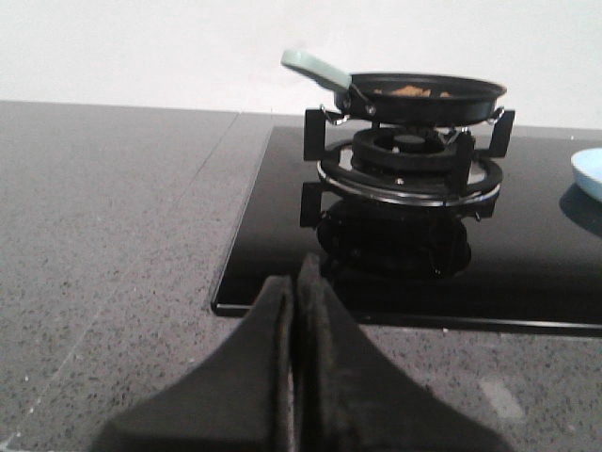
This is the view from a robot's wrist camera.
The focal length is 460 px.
Q: checking depth order, point (x=386, y=177) or point (x=57, y=362) nearer the camera?
A: point (x=57, y=362)
Q: checking depth order, point (x=350, y=59) or point (x=478, y=342) nearer the camera?
A: point (x=478, y=342)
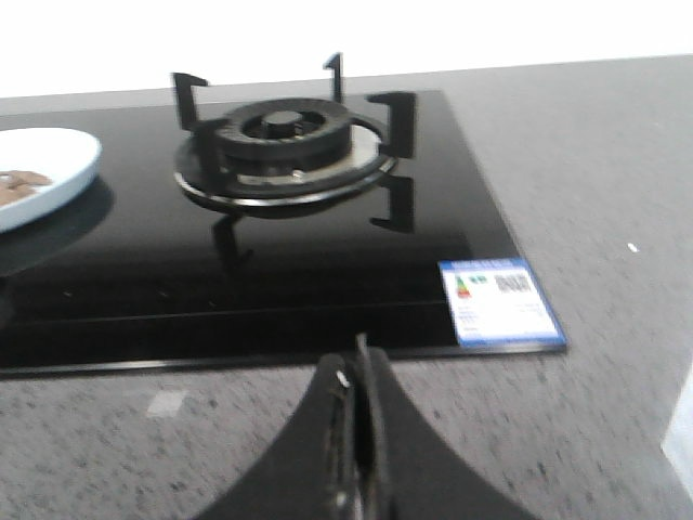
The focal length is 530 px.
Q: checking depth order, point (x=512, y=59) or point (x=31, y=386) nearer the camera?
A: point (x=31, y=386)
Q: checking depth order, point (x=239, y=144) or point (x=658, y=476) nearer the camera?
A: point (x=658, y=476)
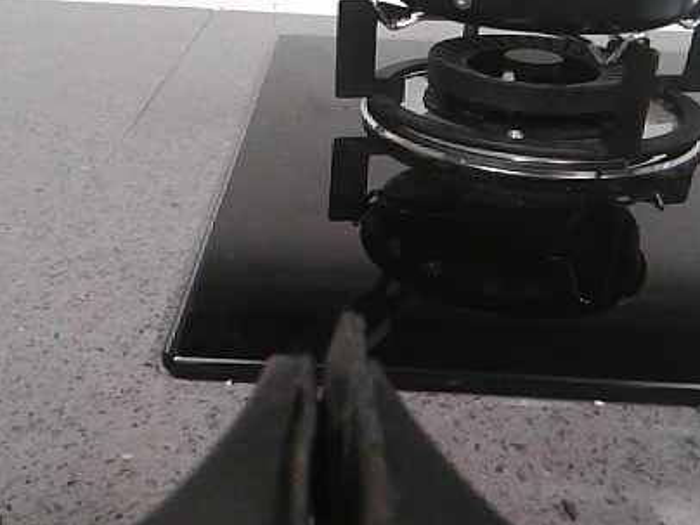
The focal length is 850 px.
Q: checking depth order, point (x=213, y=7) or point (x=482, y=257) nearer the camera?
A: point (x=482, y=257)
